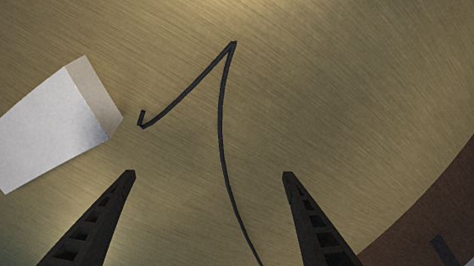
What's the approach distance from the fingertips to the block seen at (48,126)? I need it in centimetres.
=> Looks like 2.0 centimetres.
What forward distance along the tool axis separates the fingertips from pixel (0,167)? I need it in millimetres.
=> Close to 17 millimetres.
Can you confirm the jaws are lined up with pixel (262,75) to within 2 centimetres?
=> no
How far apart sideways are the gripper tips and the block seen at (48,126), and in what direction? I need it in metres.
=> Should be 0.115 metres to the left.
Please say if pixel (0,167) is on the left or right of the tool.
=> From what I can see, left.
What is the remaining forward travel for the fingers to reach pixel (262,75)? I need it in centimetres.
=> Looks like 6.0 centimetres.
